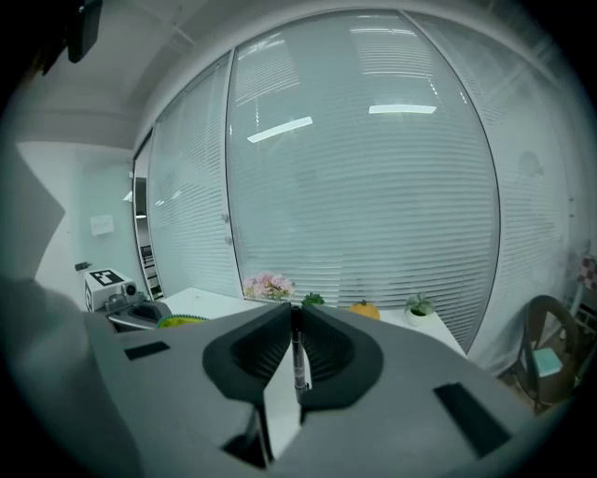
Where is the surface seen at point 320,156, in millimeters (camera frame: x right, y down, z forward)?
(71, -273, 437)

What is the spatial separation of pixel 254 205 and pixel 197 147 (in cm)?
56.0

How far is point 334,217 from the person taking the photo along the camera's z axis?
17.79 inches

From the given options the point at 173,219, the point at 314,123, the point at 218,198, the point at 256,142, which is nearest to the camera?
the point at 314,123

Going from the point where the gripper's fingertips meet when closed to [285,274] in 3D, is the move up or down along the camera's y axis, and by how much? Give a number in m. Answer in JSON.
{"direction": "down", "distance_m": 0.095}

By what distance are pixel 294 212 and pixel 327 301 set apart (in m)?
0.348

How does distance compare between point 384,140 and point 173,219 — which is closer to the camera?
point 384,140

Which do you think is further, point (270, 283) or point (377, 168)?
point (270, 283)

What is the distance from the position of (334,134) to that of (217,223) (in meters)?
0.601

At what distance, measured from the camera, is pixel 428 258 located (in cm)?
36.4

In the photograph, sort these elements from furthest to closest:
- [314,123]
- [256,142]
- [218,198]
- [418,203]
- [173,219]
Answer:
[173,219] → [218,198] → [256,142] → [314,123] → [418,203]

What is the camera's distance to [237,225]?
573 millimetres

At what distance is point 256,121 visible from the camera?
1.603 feet

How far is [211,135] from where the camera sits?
0.574 metres

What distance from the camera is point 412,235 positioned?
0.376 m

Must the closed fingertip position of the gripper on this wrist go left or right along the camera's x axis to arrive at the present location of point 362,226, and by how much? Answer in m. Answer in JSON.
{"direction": "right", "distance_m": 0.207}

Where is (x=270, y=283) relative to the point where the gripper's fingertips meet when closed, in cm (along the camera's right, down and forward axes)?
(-9.6, 11.0, 36.9)

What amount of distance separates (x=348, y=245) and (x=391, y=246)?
140 millimetres

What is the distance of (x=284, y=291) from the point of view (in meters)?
0.467

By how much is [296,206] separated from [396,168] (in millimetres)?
356

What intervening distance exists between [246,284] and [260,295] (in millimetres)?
68

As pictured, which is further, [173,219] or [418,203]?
[173,219]

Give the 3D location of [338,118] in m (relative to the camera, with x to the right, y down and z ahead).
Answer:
(0.133, -0.411, 0.394)

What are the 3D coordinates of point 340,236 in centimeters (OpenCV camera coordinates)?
(13.6, -0.1, 45.3)

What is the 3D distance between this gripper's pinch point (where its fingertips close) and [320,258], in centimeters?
38.6

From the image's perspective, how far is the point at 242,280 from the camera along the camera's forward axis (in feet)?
1.941

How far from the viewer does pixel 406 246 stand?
38.8 cm
